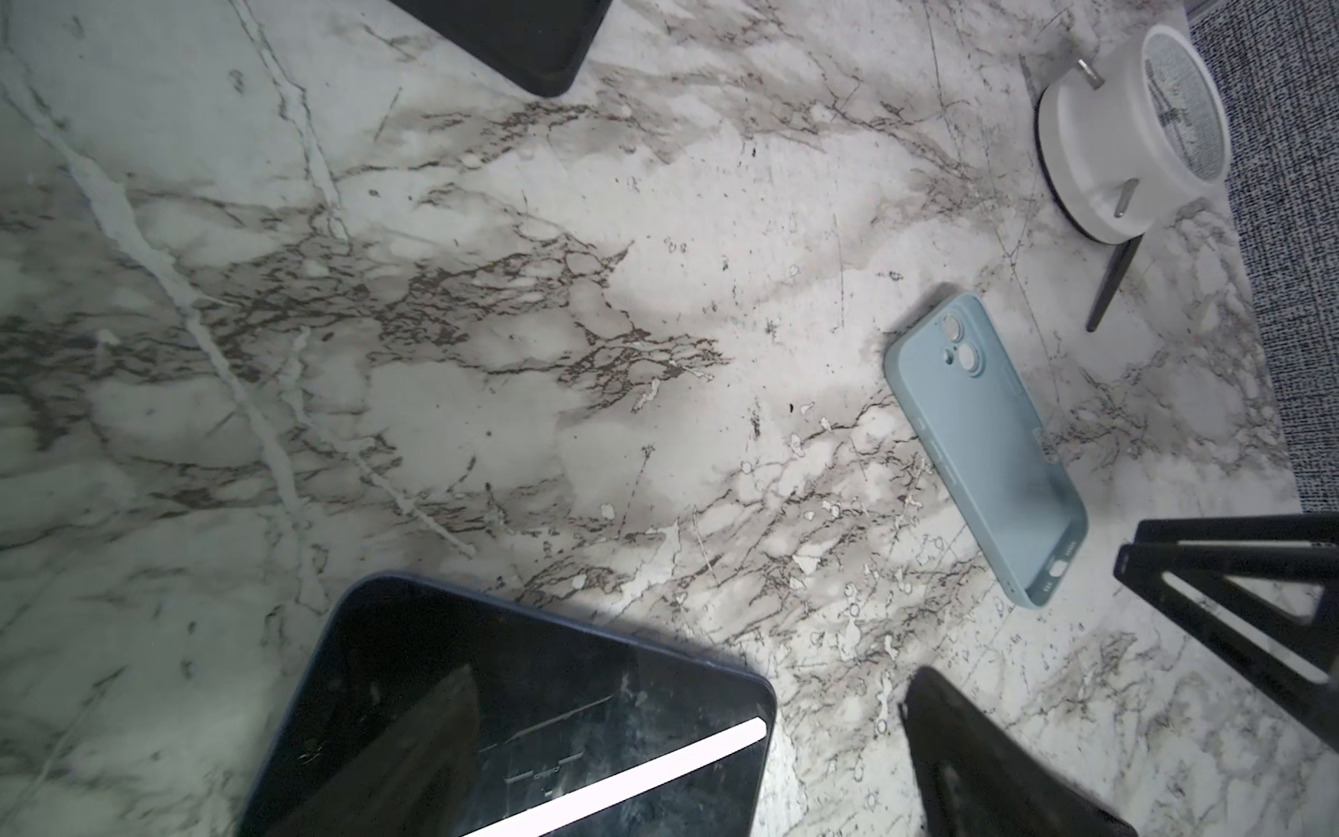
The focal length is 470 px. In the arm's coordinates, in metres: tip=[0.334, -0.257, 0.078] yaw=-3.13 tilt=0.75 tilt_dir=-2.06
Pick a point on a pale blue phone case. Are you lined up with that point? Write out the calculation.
Pale blue phone case: pixel (950, 373)
Spot straight below the gripper: (602, 631)
Error right in the picture ~ 0.185 m
Error up in the picture ~ 0.103 m
Picture right, in the arm's axes = (cos(yaw), sin(yaw)) = (cos(-3.13), sin(-3.13)) = (-1.000, -0.012)
Picture up, in the arm's axes = (-sin(yaw), cos(yaw)) = (0.012, -1.000)
Move = error right * picture right + error up * picture up = 0.185 * (-1.000, -0.012) + 0.103 * (0.012, -1.000) = (-0.184, -0.105) m
Goal = tip + move = (0.334, -0.257) + (-0.184, -0.105) = (0.150, -0.362) m
Length of the move = sqrt((-0.184)**2 + (-0.105)**2) = 0.212 m
Lined up (within 0.02 m)? 0.212 >= 0.02, so no
